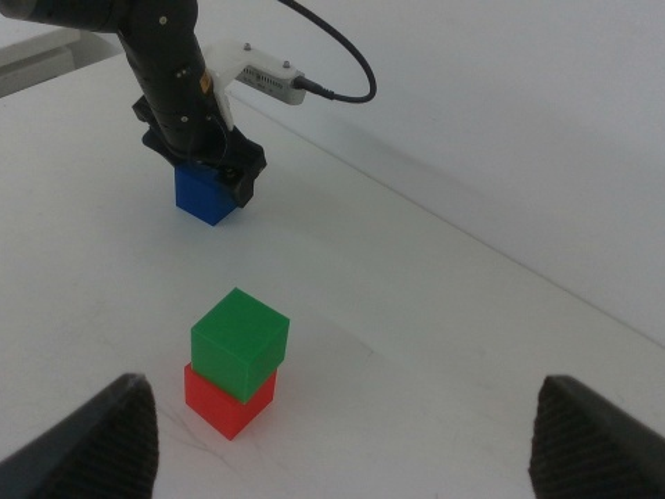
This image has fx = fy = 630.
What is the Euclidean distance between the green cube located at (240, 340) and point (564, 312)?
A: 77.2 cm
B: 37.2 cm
B: 37.2 cm
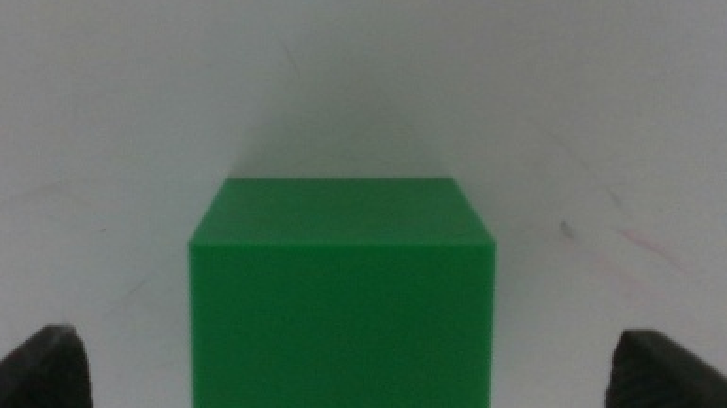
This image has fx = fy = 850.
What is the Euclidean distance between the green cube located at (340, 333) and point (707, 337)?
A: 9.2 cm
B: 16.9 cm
A: 9.2 cm
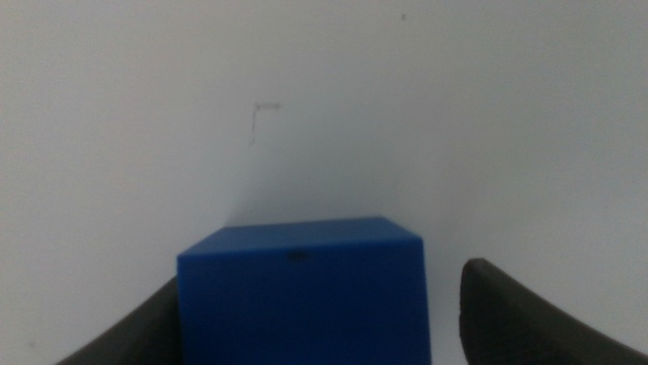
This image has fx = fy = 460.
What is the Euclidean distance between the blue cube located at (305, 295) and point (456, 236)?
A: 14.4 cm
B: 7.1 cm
B: 7.1 cm
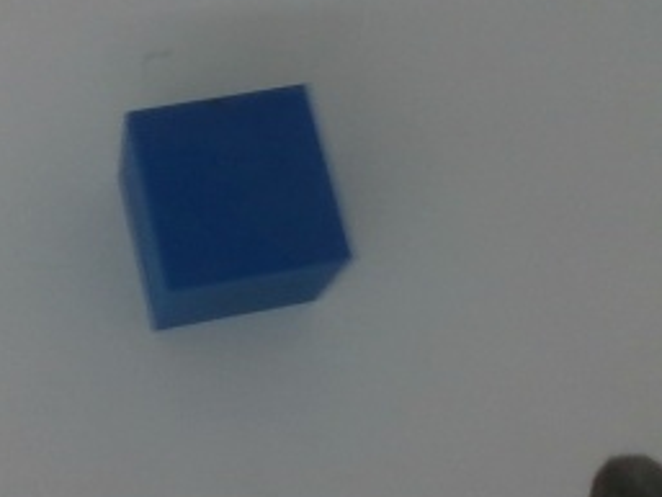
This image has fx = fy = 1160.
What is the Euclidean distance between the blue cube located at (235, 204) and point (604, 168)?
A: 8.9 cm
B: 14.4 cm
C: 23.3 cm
B: 14.4 cm
